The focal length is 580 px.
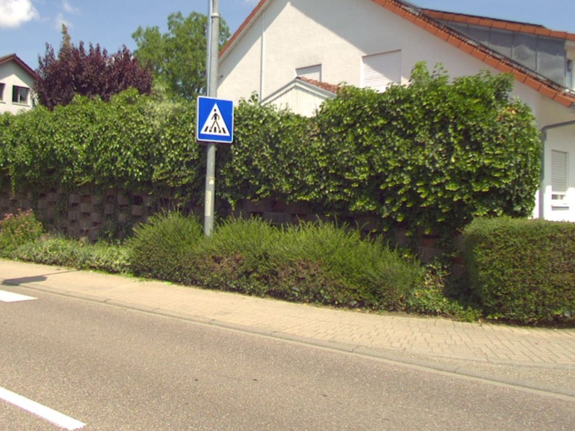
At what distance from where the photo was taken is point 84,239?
13061 mm

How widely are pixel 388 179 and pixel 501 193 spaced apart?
147 centimetres

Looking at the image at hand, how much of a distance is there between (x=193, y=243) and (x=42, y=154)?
5438 mm

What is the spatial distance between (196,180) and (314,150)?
8.47 ft

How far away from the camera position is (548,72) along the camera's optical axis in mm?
14674

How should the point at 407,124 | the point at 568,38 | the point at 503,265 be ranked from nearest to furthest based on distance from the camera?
the point at 503,265 < the point at 407,124 < the point at 568,38

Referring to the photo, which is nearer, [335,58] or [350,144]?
[350,144]

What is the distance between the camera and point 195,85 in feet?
168

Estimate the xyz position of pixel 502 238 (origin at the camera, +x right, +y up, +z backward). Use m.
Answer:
(2.53, -0.25, -7.47)

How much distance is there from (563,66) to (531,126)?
24.2ft

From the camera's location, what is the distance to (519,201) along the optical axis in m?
8.51

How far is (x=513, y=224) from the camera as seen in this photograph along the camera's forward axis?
7452 millimetres

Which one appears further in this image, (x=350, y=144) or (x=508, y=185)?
(x=350, y=144)

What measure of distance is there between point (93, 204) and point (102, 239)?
2.96 ft

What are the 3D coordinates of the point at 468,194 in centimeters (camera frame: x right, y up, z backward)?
(240, 29, -830)

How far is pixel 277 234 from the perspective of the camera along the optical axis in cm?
929

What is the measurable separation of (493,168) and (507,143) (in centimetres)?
35

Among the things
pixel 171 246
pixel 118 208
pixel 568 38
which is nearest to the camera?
pixel 171 246

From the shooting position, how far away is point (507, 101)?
27.5 feet

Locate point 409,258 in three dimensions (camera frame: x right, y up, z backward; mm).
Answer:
(1738, -604, -8905)

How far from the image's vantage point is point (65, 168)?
12.8m

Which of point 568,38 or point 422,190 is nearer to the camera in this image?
point 422,190

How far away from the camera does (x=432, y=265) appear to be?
28.5 feet
